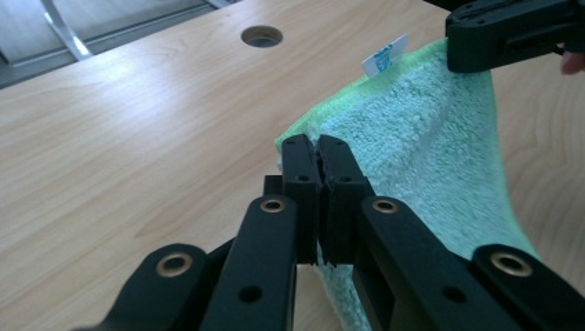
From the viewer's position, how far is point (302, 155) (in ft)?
0.311

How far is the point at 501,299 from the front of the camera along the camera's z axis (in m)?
0.051

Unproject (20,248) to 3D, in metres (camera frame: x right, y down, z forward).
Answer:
(-0.169, 0.052, 0.184)

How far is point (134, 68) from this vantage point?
299mm

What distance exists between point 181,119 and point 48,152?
101 millimetres

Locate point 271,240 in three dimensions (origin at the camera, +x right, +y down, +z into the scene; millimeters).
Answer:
(-5, 16, 63)

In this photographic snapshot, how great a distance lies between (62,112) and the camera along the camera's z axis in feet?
0.842

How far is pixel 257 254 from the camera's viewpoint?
59mm

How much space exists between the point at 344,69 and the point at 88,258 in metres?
0.277

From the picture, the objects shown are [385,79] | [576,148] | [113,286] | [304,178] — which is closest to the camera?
[304,178]

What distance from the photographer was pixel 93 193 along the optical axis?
21.1 centimetres

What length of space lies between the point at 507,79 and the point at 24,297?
45.4 cm

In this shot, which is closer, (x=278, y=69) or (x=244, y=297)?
(x=244, y=297)

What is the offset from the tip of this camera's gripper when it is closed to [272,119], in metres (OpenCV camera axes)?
(-0.028, -0.043, 0.155)

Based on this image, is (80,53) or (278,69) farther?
(80,53)

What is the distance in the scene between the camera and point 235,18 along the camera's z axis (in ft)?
1.219

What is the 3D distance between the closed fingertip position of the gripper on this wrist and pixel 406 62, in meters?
0.065

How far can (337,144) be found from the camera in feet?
0.329

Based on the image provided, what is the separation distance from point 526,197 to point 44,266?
1.106 feet

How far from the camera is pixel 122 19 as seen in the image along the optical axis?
5.163 feet

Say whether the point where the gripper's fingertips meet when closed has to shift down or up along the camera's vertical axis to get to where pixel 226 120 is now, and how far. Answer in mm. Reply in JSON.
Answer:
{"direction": "up", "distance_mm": 41}

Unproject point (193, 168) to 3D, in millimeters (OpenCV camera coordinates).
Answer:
(-75, 2, 228)

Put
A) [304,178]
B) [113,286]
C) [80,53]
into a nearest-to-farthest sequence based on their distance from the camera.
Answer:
1. [304,178]
2. [113,286]
3. [80,53]

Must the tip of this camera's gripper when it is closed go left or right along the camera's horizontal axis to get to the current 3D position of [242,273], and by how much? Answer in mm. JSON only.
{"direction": "left", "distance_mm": 19}

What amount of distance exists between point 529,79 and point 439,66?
0.283 m

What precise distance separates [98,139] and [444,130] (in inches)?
9.81
